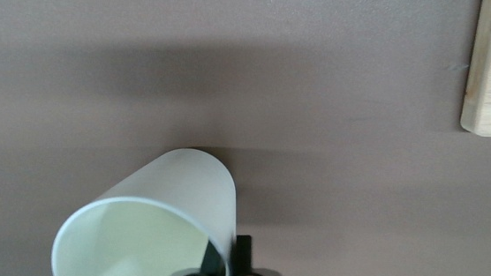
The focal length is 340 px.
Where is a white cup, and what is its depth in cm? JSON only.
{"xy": [147, 230], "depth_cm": 19.6}
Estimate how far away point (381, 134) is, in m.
0.202
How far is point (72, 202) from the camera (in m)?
0.224
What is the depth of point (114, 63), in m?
0.196
